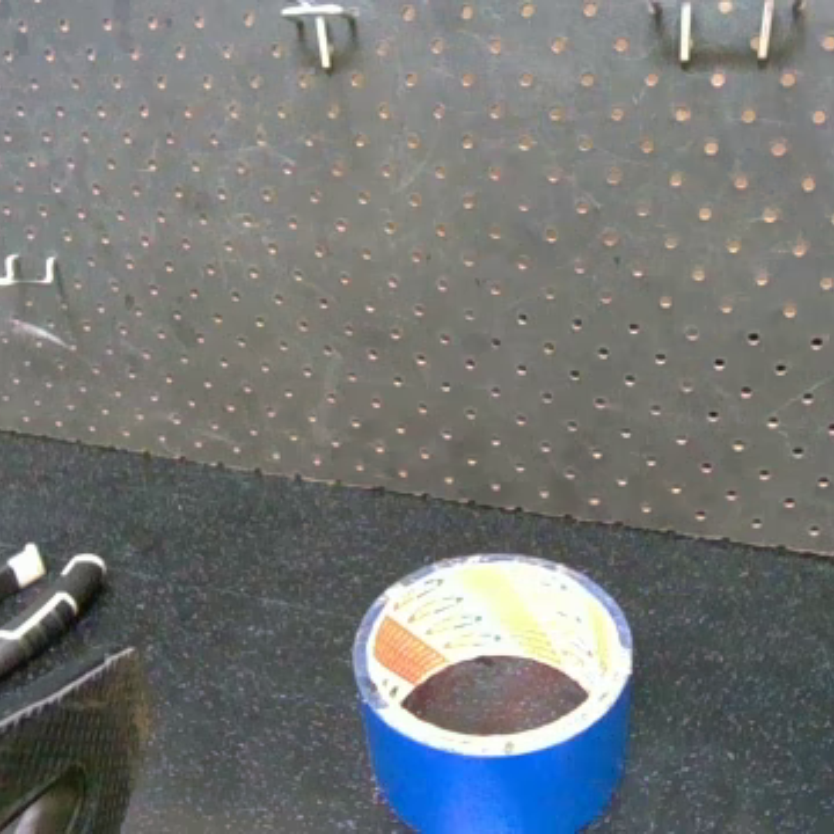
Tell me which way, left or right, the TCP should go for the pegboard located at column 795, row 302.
right
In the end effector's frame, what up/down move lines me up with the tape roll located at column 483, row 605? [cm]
12.7 down
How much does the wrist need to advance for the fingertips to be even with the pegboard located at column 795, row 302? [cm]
23.5
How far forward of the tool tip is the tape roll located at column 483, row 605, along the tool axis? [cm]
15.2
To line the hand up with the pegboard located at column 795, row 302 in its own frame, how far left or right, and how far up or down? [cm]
12.2 right, 3.2 down
